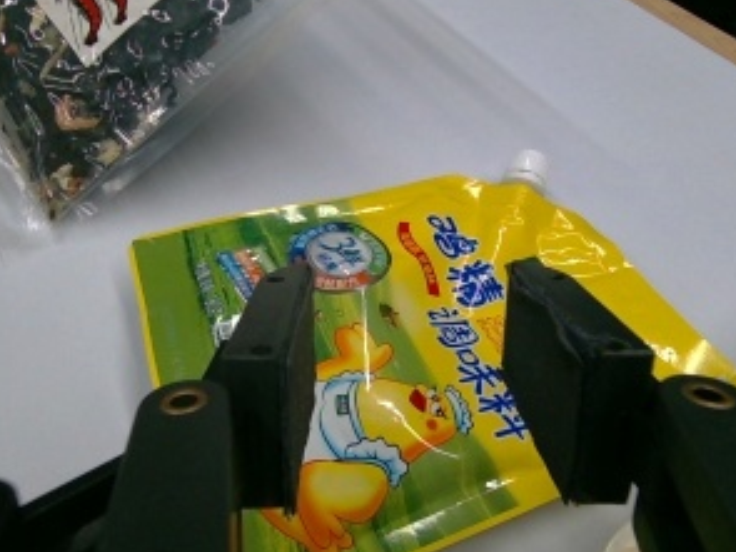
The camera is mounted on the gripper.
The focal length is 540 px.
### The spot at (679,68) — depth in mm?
363mm, roughly.

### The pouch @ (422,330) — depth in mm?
207mm, roughly.

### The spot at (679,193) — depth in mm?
290mm, roughly.

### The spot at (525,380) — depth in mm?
94mm, roughly.

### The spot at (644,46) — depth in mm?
377mm, roughly.

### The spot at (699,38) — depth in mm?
408mm, roughly.

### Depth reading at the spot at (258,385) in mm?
72mm or so.

